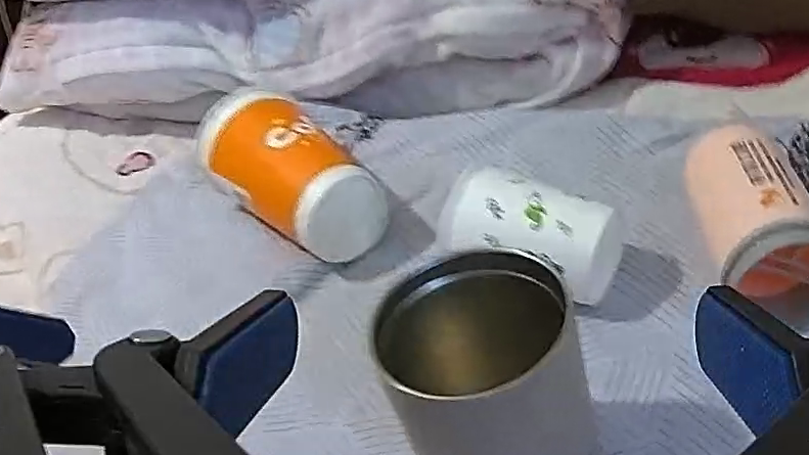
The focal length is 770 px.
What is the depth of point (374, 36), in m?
0.576
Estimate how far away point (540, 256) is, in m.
0.371
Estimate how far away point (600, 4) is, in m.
0.553
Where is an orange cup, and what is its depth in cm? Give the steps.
Pixel: (284, 169)
Edge pixels: (256, 216), (330, 137)
Apparent size = √((330 − 256)² + (216 − 137)²) = 108 px
Actual size ≈ 6.9 cm
Distance = focal length × actual size / apparent size = 770 × 6.9 / 108 = 49.2 cm
